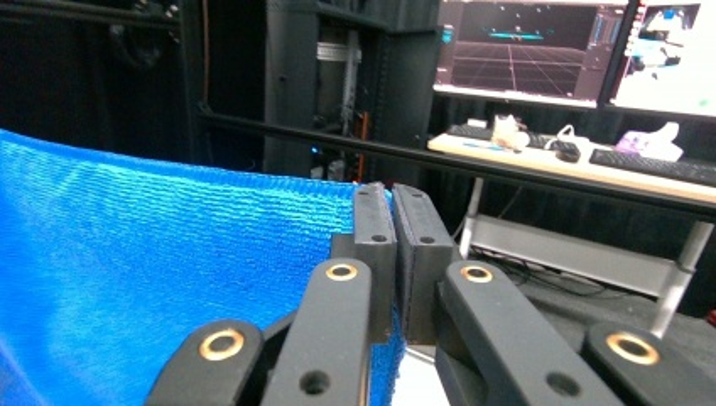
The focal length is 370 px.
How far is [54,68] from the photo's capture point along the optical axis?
105.6 cm

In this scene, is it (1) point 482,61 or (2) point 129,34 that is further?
(1) point 482,61

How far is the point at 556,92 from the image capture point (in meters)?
1.318

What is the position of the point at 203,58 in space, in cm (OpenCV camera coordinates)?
(-55.7, -52.2, 132.1)

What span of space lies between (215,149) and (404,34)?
0.979 meters

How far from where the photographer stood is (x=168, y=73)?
51.96 inches

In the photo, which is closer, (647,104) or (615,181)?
(615,181)

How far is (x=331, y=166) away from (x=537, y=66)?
104.9cm

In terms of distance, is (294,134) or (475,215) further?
(475,215)

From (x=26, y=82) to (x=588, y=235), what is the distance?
2.201 metres

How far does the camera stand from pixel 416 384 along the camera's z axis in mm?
436

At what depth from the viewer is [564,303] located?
1.678m

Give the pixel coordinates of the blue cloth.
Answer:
(154,273)

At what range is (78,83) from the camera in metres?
1.114

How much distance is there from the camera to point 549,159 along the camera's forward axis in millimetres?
1077

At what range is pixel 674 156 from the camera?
1.090 m

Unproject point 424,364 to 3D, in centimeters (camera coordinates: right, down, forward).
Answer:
(8.5, 20.5, 46.3)

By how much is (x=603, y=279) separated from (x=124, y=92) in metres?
1.880
